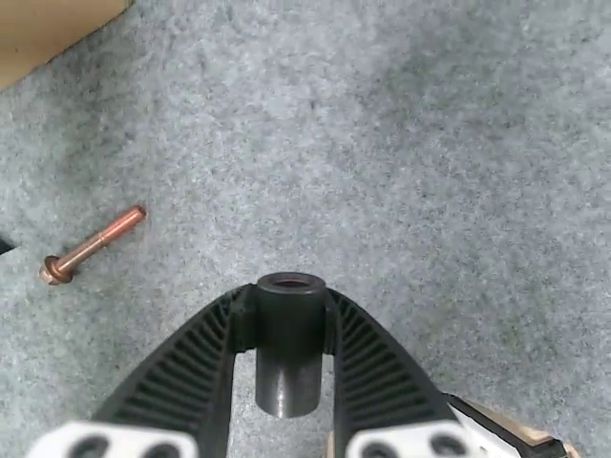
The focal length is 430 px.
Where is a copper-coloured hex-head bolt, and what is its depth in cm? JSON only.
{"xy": [58, 269], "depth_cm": 26.8}
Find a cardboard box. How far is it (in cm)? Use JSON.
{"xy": [39, 29], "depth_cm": 24.0}
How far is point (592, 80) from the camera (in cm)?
22.5
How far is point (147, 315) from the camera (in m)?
0.28
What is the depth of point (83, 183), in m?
0.27
